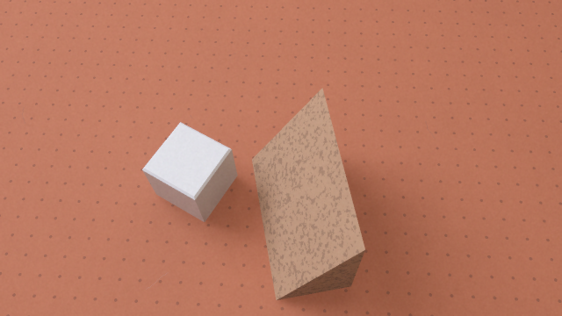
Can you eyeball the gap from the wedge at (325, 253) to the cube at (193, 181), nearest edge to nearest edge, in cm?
About 1 cm.
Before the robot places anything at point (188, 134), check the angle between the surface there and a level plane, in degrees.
About 1 degree.
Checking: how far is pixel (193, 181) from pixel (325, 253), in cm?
About 7 cm.
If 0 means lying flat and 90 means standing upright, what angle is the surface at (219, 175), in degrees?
About 89 degrees.
